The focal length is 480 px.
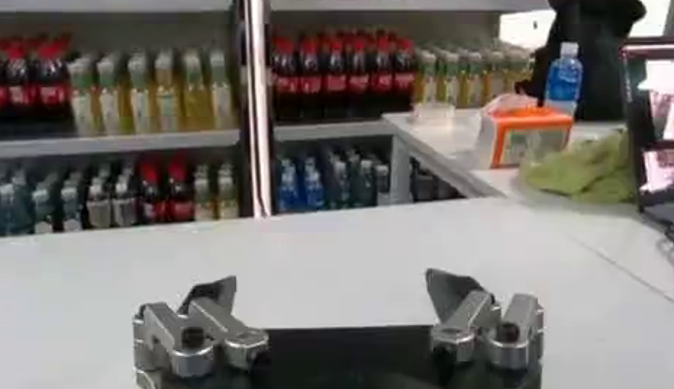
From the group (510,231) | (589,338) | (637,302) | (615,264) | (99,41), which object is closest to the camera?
(589,338)

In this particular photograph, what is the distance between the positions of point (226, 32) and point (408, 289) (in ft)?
4.43

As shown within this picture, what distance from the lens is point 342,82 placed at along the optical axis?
1.39 m

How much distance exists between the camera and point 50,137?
123.3 cm

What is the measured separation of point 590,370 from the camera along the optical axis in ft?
1.29

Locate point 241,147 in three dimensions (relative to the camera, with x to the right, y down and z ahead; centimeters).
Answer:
(-27.4, -13.4, 135.8)

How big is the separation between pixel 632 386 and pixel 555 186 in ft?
1.38

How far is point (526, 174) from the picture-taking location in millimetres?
787

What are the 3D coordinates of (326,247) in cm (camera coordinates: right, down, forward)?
(-1.3, 6.3, 58.0)

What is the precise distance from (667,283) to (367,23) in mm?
1351

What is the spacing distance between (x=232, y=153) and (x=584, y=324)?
1240mm

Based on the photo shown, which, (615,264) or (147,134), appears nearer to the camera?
(615,264)

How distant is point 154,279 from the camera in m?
0.51

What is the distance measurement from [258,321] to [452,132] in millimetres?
789

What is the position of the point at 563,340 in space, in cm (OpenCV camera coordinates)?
(20.0, 12.9, 43.1)

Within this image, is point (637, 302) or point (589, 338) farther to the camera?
point (637, 302)

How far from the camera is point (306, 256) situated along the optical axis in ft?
1.84

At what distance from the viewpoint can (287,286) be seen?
500mm

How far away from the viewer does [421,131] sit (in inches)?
44.24

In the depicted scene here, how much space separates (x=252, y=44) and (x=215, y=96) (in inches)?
9.28

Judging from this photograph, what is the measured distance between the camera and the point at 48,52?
1.21m

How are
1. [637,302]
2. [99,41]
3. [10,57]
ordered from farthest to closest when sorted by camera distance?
[99,41], [10,57], [637,302]

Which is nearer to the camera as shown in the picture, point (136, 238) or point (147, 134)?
point (136, 238)
